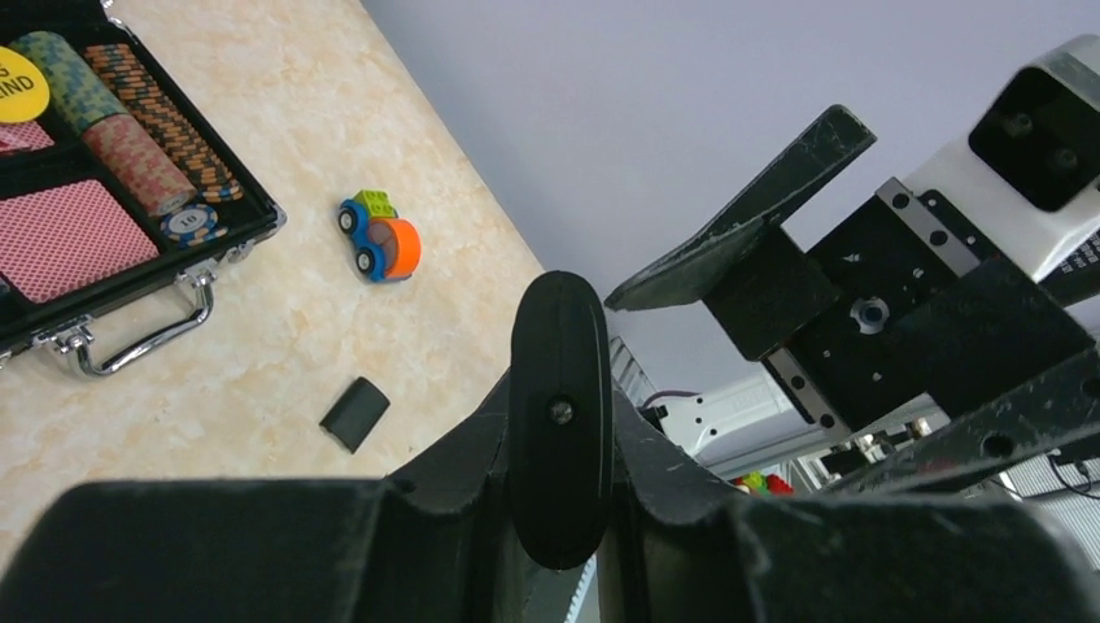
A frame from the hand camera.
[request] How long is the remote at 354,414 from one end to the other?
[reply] It measures roughly 5.8 cm.
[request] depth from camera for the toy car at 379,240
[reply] I'd say 57.8 cm.
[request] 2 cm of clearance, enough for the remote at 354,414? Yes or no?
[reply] no
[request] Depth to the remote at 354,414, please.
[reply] The remote at 354,414 sits about 49.7 cm away.
